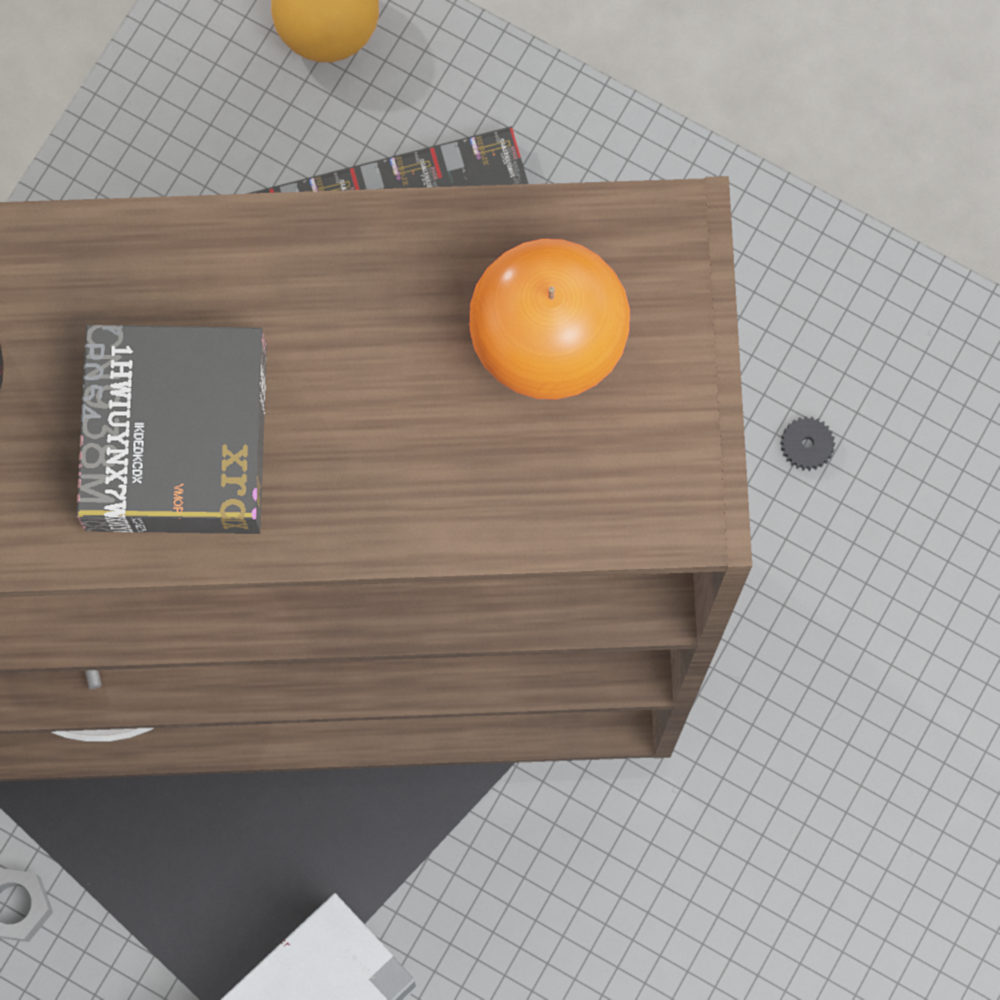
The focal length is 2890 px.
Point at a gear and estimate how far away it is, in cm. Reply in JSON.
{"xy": [812, 434], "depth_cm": 175.7}
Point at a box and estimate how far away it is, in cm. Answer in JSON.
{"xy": [172, 429], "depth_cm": 118.4}
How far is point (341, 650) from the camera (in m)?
1.368
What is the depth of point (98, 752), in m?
1.704
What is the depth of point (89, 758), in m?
1.703
